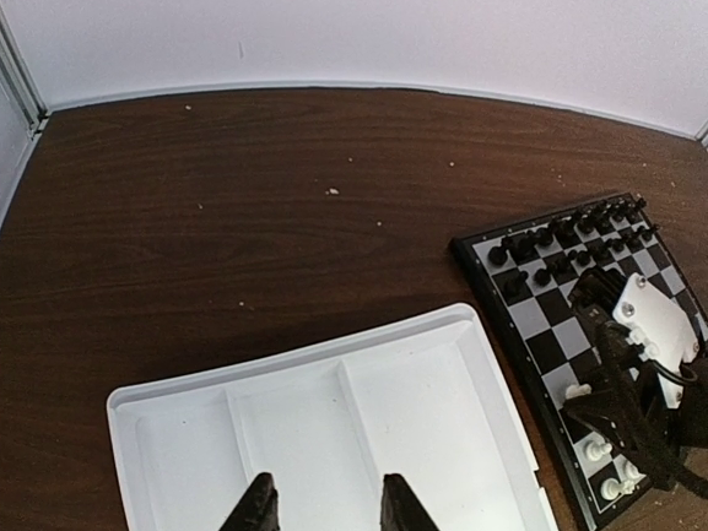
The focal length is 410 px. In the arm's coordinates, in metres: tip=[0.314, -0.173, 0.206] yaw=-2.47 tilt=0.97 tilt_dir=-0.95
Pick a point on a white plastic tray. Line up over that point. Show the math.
White plastic tray: at (406, 397)
Spot straight below the gripper: (309, 497)
Gap right in the image ≈ 0.071 m
Gap up in the image ≈ 0.073 m
Image right, in the arm's axes = (cos(yaw), sin(yaw)) = (cos(-2.47), sin(-2.47)) = (-0.783, -0.622)
Image up, in the arm's axes = (-sin(yaw), cos(yaw)) = (0.622, -0.783)
Move = gap right × image right + gap up × image up = 0.071 × (-0.783, -0.622) + 0.073 × (0.622, -0.783) = (-0.010, -0.101) m
New position = tip + move = (0.314, -0.173) + (-0.010, -0.101) = (0.304, -0.274) m
Length of the move = √((-0.010)² + (-0.101)²) = 0.101 m
Lined up before moving (within 0.02 m)? 0.101 ≥ 0.02, so no
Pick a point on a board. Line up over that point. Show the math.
Board: at (551, 352)
Spot straight below the gripper: (309, 497)
Gap right in the image ≈ 0.197 m
Gap up in the image ≈ 0.103 m
Image right, in the arm's axes = (cos(yaw), sin(yaw)) = (cos(-2.47), sin(-2.47)) = (-0.783, -0.622)
Image up, in the arm's axes = (-sin(yaw), cos(yaw)) = (0.622, -0.783)
Move = gap right × image right + gap up × image up = 0.197 × (-0.783, -0.622) + 0.103 × (0.622, -0.783) = (-0.090, -0.203) m
New position = tip + move = (0.314, -0.173) + (-0.090, -0.203) = (0.224, -0.376) m
Length of the move = √((-0.090)² + (-0.203)²) = 0.222 m
Lined up before moving (within 0.02 m)? 0.222 ≥ 0.02, so no
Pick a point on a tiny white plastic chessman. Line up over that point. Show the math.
Tiny white plastic chessman: at (614, 489)
Spot straight below the gripper: (309, 497)
Gap right in the image ≈ 0.239 m
Gap up in the image ≈ -0.020 m
Image right, in the arm's axes = (cos(yaw), sin(yaw)) = (cos(-2.47), sin(-2.47)) = (-0.783, -0.622)
Image up, in the arm's axes = (-sin(yaw), cos(yaw)) = (0.622, -0.783)
Move = gap right × image right + gap up × image up = 0.239 × (-0.783, -0.622) + (-0.020) × (0.622, -0.783) = (-0.200, -0.133) m
New position = tip + move = (0.314, -0.173) + (-0.200, -0.133) = (0.114, -0.306) m
Length of the move = √((-0.200)² + (-0.133)²) = 0.240 m
Lined up before moving (within 0.02 m)? 0.240 ≥ 0.02, so no
